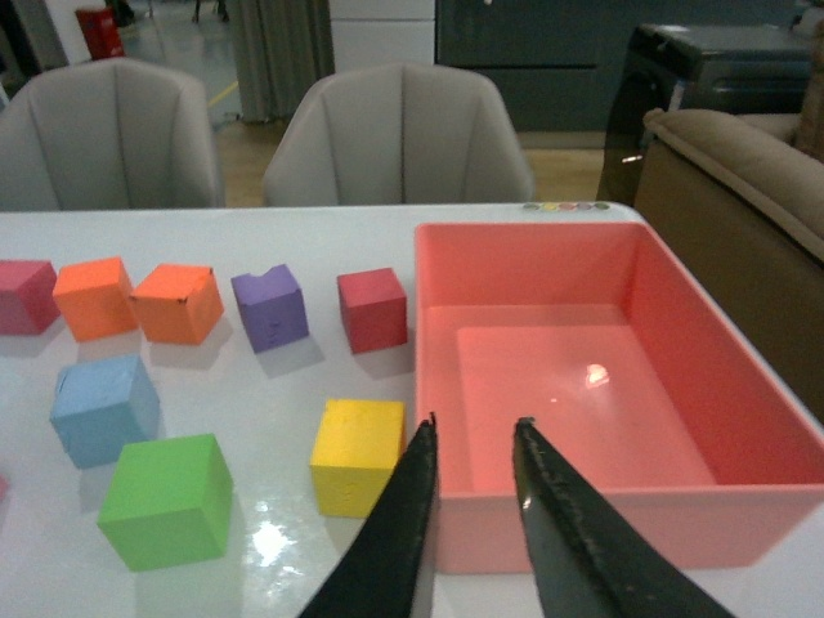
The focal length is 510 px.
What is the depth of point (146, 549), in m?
0.330
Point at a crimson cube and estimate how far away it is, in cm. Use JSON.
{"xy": [374, 296], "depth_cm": 49.9}
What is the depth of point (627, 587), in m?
0.060
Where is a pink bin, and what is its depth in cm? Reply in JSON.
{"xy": [576, 327], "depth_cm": 55.3}
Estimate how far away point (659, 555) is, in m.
0.065
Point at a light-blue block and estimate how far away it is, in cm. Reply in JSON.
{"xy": [107, 404], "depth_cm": 38.3}
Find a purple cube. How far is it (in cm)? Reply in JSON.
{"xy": [271, 299], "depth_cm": 49.6}
